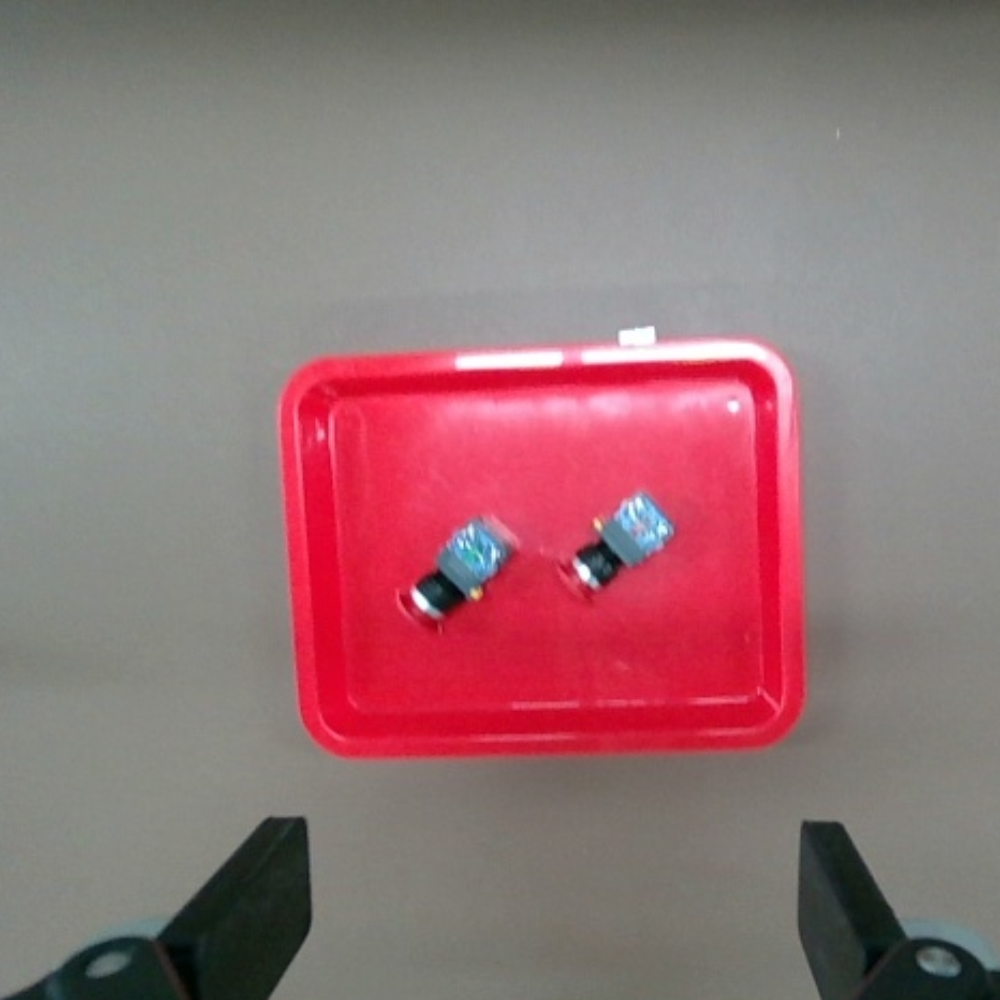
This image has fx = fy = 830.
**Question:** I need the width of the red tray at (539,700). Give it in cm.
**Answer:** 32.9 cm

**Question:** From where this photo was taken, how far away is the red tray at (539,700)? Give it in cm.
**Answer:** 57.1 cm

